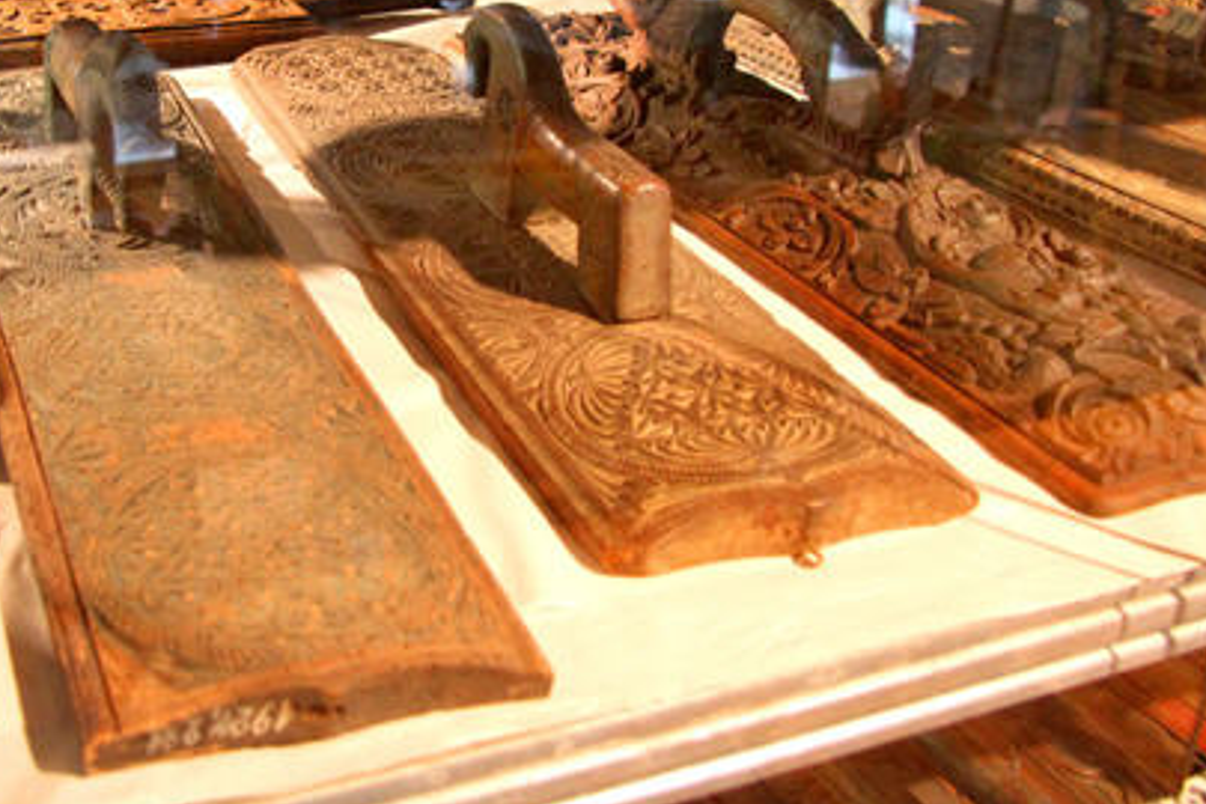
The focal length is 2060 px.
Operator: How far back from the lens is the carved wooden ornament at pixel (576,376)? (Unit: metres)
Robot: 1.05 m.
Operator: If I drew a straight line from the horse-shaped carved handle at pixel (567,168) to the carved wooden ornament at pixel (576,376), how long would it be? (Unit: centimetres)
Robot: 14 cm.
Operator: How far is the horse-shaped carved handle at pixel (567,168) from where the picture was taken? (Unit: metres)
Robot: 1.13 m.
